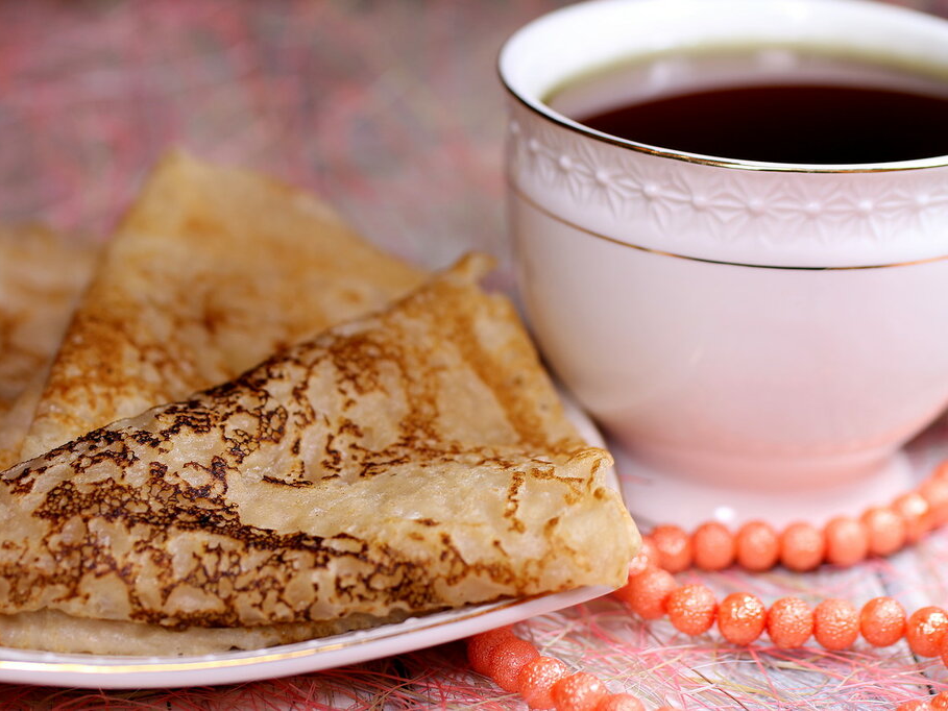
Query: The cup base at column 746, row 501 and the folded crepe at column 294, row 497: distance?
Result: approximately 9.0 cm
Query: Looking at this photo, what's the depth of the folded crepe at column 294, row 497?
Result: approximately 26.4 cm
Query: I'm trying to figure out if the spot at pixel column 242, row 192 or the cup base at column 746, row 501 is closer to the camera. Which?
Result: the cup base at column 746, row 501
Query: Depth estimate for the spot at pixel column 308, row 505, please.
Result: approximately 26.2 cm
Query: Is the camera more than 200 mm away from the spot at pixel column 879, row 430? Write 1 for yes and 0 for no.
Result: 1
